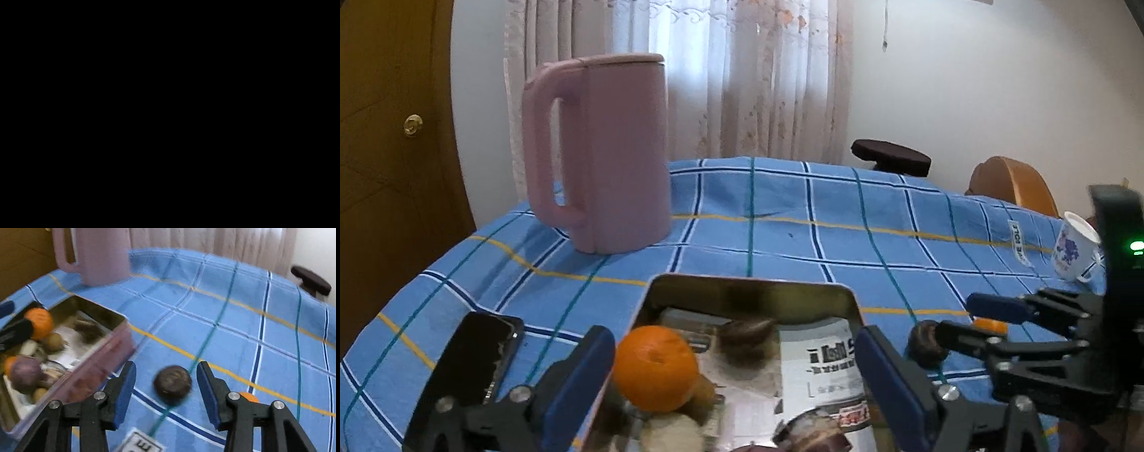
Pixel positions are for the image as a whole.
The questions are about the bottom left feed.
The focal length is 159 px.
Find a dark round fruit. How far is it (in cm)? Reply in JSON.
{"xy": [172, 385], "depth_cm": 14.4}
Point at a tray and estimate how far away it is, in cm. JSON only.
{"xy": [101, 353], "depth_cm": 15.3}
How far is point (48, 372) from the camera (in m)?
0.132
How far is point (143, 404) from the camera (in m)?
0.147
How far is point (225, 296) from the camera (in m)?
0.298
